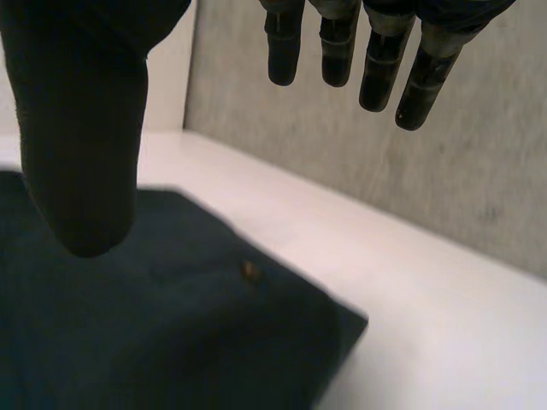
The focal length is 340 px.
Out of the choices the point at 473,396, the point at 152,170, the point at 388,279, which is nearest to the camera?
the point at 473,396

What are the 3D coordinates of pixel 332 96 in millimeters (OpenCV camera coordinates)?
(128, -216, 689)

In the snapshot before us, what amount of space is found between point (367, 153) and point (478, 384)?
0.434 metres

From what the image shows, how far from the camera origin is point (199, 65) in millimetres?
898

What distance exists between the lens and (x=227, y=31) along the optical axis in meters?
0.821

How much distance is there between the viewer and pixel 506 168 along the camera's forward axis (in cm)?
53.4

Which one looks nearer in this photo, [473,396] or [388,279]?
[473,396]

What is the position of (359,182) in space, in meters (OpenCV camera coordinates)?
(0.182, -0.041, 0.689)

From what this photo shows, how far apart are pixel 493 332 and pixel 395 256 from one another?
0.533 ft

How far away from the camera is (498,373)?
0.356 meters

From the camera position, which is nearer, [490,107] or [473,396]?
[473,396]

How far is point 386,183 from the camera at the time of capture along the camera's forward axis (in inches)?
25.82

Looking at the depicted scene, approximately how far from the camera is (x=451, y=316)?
428 millimetres

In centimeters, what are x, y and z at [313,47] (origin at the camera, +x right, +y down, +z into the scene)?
(8.8, -32.0, 69.3)

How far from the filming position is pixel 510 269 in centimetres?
54.8

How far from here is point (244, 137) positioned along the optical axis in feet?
2.794

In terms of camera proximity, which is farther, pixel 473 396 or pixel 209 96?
pixel 209 96

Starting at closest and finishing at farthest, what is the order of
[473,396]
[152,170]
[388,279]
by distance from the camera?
[473,396] < [388,279] < [152,170]

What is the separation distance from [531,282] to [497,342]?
0.191 meters

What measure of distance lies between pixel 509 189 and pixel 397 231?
0.614ft

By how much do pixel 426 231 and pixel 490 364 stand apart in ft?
0.953

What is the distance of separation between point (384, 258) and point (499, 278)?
0.184 metres

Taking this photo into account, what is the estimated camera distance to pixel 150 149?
78.1cm
